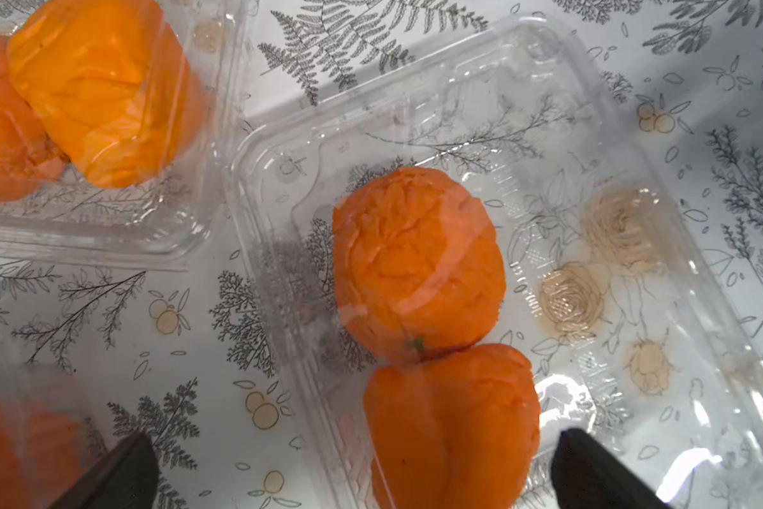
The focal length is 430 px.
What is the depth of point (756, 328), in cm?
18.0
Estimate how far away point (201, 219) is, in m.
0.205
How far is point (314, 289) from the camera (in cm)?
19.5
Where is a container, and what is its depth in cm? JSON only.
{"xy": [498, 113], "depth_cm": 20.7}
